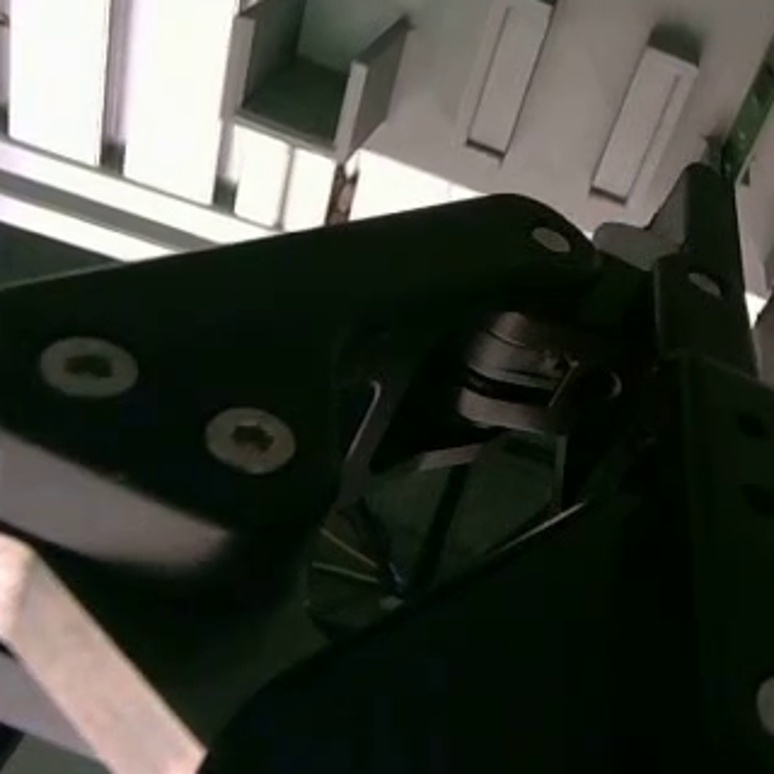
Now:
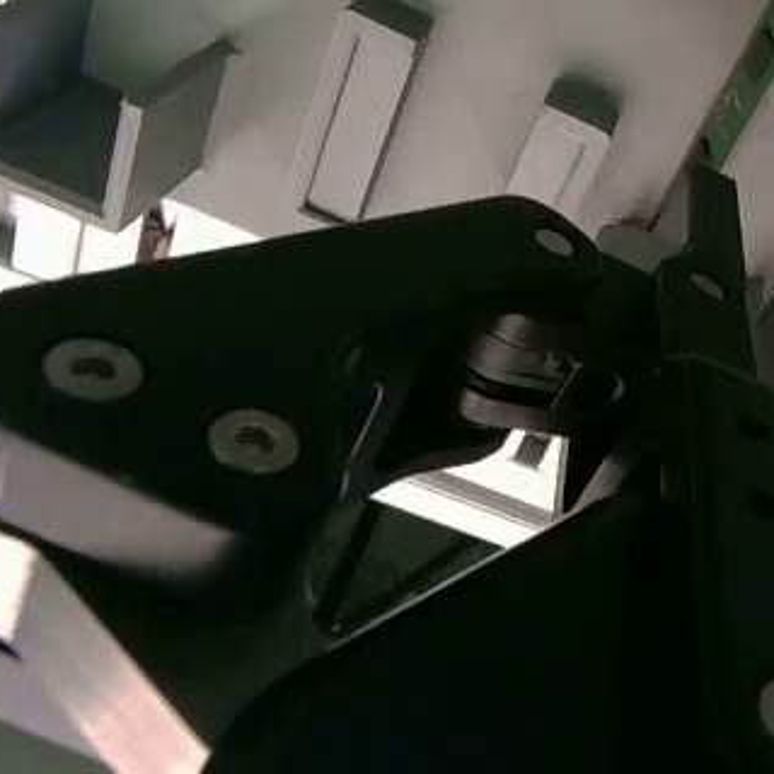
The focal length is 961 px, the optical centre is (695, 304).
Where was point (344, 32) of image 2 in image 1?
[499, 4]
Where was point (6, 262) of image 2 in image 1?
[229, 212]
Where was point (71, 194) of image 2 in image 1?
[313, 138]
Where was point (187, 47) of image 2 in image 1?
[378, 27]
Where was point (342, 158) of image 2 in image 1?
[495, 103]
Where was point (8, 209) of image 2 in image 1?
[231, 168]
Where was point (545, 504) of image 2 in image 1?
hidden
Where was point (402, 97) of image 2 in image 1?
[539, 52]
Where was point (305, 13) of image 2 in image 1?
out of view
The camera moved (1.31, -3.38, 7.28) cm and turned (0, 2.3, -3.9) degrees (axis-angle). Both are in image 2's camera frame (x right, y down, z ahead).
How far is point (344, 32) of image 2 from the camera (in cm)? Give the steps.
Match in image 1: (499, 4)
Lens distortion: small
With the camera's turn undone = (499, 4) rotated by (0, -2.3, 3.9) degrees = (480, -13)
Shift in x = 480 - 344 = 136 px
Pixels from centre = 480 - 695 = -215 px
Depth = (focal length × move right - pixels from centre × move ahead) / shift = (961 × 1.31 - (-215) × 7.28) / 136 = (1258.91 - (-1565.2)) / 136 = 2824.11 / 136 = 20.8 cm
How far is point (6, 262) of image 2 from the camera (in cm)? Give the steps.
Match in image 1: (229, 212)
Lens distortion: too large to triangulate
Depth ≈ 26.8 cm
